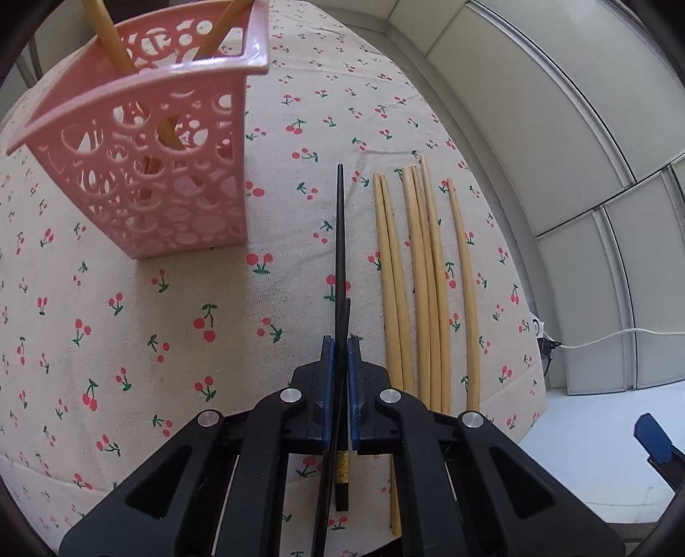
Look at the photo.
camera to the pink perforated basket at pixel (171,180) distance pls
~6.7 cm.
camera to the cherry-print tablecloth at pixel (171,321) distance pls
~10.9 cm.
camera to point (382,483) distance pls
~11.7 cm.
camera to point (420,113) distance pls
~21.8 cm.
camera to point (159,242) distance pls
~9.9 cm.
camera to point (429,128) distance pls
~21.4 cm.
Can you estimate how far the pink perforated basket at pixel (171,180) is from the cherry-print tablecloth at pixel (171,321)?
~7.3 cm.
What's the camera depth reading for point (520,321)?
~18.3 cm.
